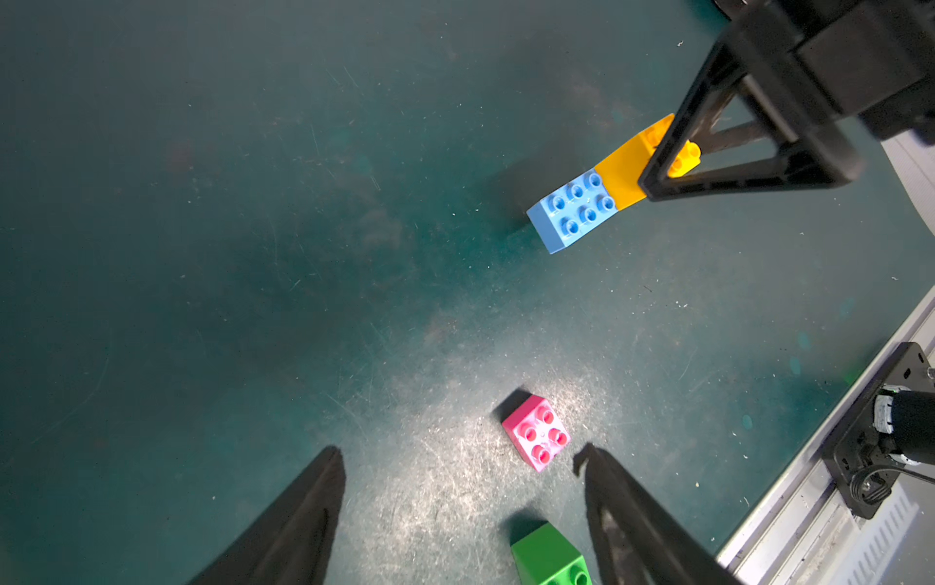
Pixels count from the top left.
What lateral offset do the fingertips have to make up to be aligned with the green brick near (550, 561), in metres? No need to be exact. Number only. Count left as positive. -0.05
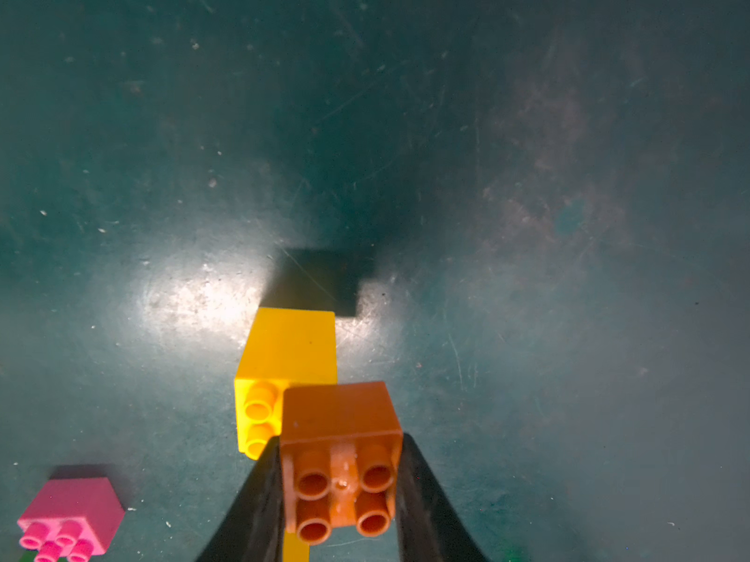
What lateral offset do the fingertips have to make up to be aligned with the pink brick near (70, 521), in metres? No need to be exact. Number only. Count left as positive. +0.13
